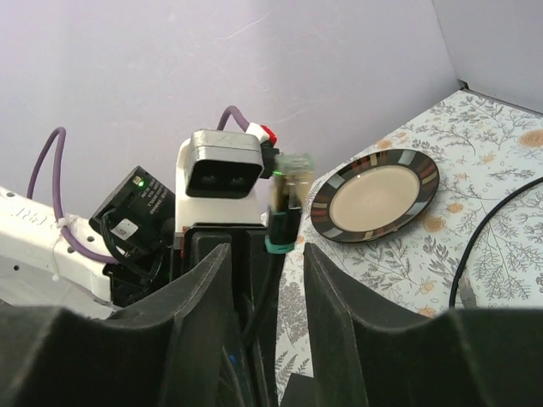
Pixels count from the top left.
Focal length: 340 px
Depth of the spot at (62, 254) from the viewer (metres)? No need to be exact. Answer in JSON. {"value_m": 0.31}
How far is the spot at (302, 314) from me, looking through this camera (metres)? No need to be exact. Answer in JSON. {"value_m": 0.50}
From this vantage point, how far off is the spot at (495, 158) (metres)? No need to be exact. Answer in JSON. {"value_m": 0.51}
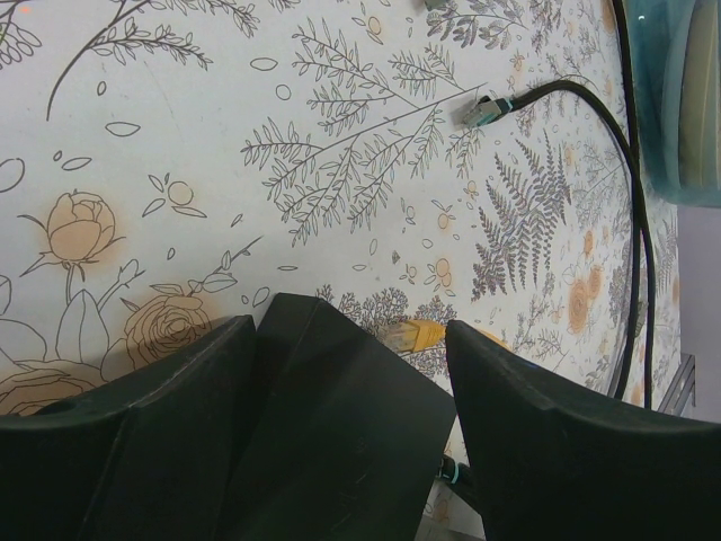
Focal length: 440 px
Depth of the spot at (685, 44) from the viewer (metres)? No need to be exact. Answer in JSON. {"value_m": 0.42}
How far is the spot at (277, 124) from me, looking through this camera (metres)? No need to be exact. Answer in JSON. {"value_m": 0.16}
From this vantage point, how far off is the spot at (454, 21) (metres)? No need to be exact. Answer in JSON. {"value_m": 0.23}
